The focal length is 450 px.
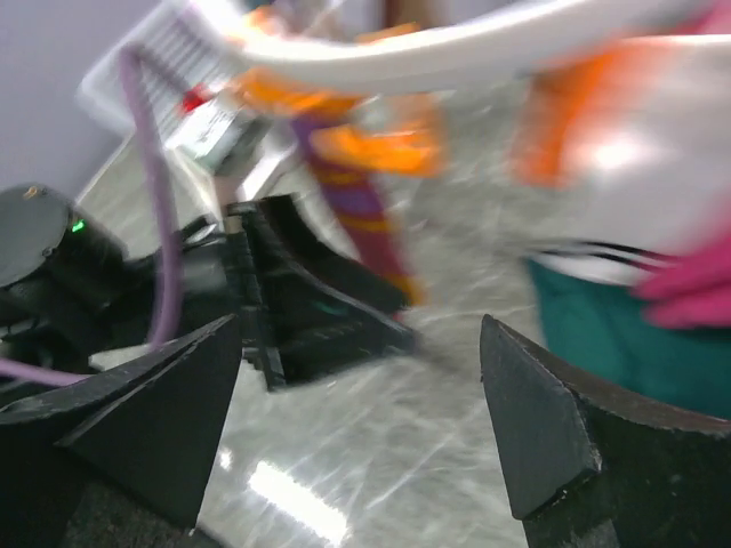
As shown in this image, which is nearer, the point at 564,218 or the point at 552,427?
the point at 552,427

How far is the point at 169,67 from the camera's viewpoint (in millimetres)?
709

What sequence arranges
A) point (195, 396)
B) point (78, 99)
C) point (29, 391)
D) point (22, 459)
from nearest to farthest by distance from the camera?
point (22, 459), point (195, 396), point (29, 391), point (78, 99)

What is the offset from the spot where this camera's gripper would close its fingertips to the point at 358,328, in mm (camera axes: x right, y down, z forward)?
(-3, 13, 97)

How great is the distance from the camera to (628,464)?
6.0 centimetres

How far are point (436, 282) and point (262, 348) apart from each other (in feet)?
1.086

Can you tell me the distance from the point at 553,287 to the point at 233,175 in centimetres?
37.3

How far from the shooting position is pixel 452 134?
0.617m

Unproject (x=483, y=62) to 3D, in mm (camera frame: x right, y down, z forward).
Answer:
(29, -55, 116)

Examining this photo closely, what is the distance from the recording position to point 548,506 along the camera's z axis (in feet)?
0.289

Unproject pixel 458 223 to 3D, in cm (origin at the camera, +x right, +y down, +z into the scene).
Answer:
(10.6, -6.0, 56.2)

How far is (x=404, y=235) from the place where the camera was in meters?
0.570

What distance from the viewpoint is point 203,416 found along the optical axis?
4.60 inches

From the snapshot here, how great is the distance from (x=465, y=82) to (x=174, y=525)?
0.132m

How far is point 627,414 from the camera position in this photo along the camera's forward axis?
70 millimetres

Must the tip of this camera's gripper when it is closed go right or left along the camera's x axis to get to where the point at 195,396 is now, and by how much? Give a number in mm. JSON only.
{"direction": "left", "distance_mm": 39}

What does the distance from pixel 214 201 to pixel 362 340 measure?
110mm

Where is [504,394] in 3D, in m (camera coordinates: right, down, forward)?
(0.035, 0.033, 0.119)

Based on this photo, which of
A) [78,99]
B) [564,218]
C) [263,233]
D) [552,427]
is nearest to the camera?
[552,427]

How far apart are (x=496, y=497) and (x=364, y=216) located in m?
0.318

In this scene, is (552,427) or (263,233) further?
(263,233)

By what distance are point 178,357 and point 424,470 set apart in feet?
1.352

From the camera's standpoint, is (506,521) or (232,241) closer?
(232,241)

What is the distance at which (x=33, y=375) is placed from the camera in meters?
0.242

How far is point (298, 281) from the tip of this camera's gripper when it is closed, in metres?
0.095

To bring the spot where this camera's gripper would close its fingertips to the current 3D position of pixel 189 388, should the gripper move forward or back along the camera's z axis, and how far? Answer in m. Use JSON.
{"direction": "back", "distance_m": 0.042}

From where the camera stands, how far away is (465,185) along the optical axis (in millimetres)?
582
